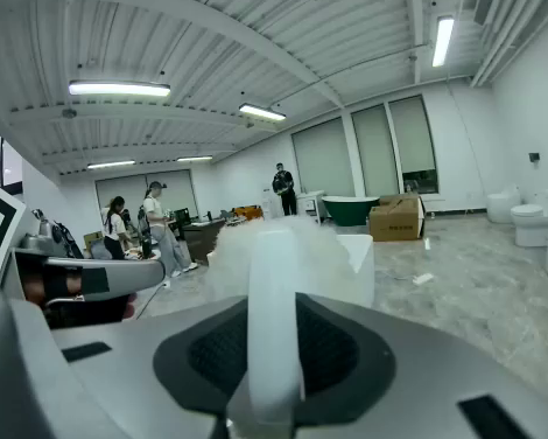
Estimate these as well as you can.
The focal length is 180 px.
1. Which is at a greater distance from the camera, the spot at pixel (280, 75) or the point at (362, 259)?
The spot at pixel (280, 75).
2. distance from camera to the spot at pixel (237, 132)?
475 cm.
3. Report the depth value at the spot at pixel (209, 109).
301 cm.
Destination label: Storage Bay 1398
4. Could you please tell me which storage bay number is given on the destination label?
The destination label gives storage bay 1398.
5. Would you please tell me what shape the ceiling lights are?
The ceiling lights are long, narrow bars.
6. Who's closer to the camera, the spot at pixel (199, 262) or the spot at pixel (254, 62)?
The spot at pixel (254, 62).
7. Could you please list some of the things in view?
People, ceiling lights, windows, a cardboard box, a toilet, a fluffy white object
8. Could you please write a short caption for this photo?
A wide-angle view from a gripper shows a bright white room with several people standing in the background.
